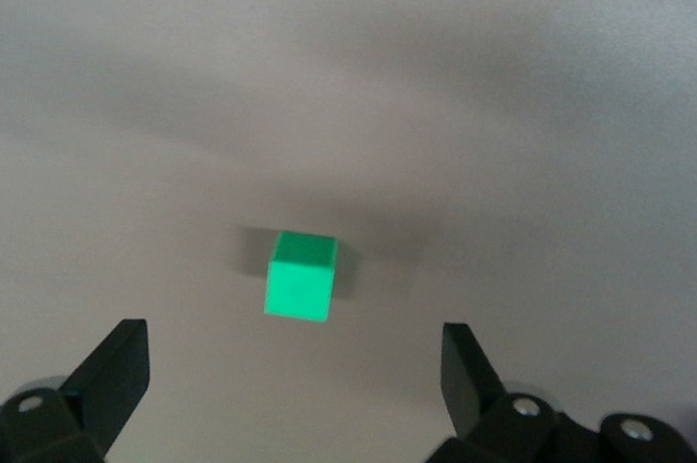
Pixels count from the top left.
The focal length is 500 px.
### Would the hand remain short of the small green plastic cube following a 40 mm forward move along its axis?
yes

